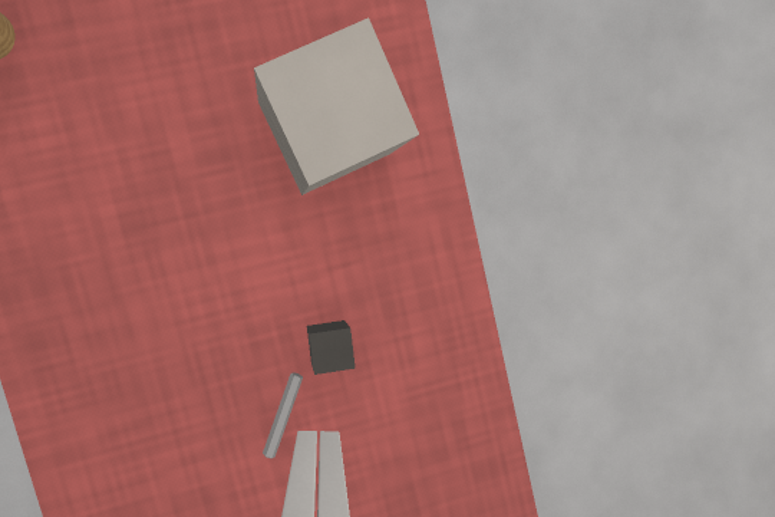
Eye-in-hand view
Question: Does the driver bit at (x=283, y=415) lie left or right of the jaws?
Answer: left

Question: Relative to the gripper, how far over to the left or right is the cube at (x=333, y=105)?
Answer: right: 0.6 cm

Question: Compute the up-down displacement of the cube at (x=333, y=105) from the gripper's pointing axis in the gripper frame.
Answer: up: 10.0 cm

Question: What's the straight-line gap from fingertip to the block at (x=330, y=346)?
Answer: about 10.0 cm

Question: Along the approach direction, how far is the point at (x=739, y=49) past the fingertips?
Answer: about 19.3 cm

Question: how far left right up down to get on the point at (x=231, y=293)
Answer: left: 4.9 cm, up: 0.2 cm

